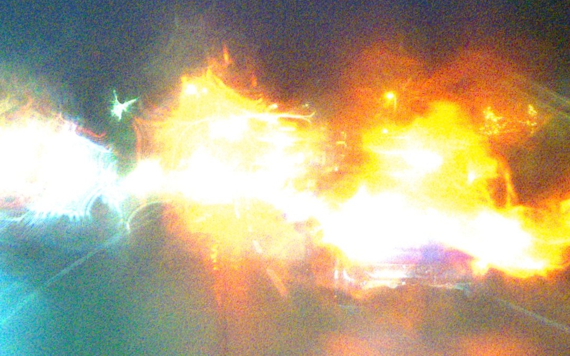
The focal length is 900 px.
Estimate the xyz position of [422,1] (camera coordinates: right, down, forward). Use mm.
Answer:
(4187, -5166, 27780)

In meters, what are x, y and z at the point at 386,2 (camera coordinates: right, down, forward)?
(3.10, -5.16, 27.84)

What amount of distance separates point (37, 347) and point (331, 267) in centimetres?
326

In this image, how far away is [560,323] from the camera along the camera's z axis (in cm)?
944

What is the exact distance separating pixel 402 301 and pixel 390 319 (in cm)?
24

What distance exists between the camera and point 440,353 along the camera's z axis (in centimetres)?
767

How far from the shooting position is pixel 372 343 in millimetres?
8567

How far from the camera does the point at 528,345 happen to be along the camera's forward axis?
811 centimetres

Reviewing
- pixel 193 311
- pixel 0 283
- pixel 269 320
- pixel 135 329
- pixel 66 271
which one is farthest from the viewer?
pixel 66 271

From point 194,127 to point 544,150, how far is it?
39.0 metres

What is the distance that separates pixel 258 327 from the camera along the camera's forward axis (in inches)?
345

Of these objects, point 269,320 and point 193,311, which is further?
point 193,311

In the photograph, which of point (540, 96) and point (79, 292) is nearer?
point (79, 292)

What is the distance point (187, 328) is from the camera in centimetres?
856

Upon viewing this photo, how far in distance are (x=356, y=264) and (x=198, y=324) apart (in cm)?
178

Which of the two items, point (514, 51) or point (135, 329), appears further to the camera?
point (514, 51)

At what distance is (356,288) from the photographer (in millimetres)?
9386

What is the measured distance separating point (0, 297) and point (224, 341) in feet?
12.2

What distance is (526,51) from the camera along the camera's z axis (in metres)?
27.4

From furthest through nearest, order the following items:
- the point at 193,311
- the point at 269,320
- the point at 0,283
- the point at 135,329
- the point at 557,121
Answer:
the point at 557,121 > the point at 0,283 > the point at 193,311 > the point at 269,320 > the point at 135,329

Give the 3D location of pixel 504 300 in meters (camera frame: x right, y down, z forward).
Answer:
(2.23, 1.19, 9.32)

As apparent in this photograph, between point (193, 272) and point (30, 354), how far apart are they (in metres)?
6.27

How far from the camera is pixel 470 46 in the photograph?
91.1 ft
